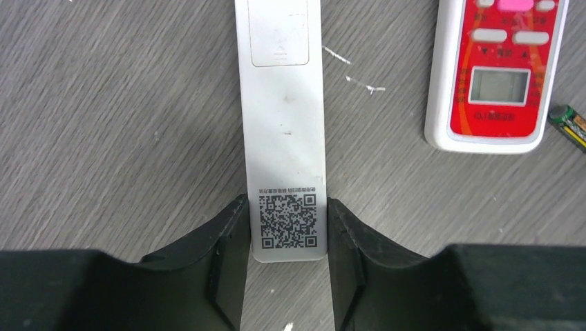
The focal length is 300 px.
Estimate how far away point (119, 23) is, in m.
0.139
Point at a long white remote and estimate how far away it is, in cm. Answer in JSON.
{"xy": [277, 24], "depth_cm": 12.1}
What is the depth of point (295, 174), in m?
0.131
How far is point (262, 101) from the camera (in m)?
0.126
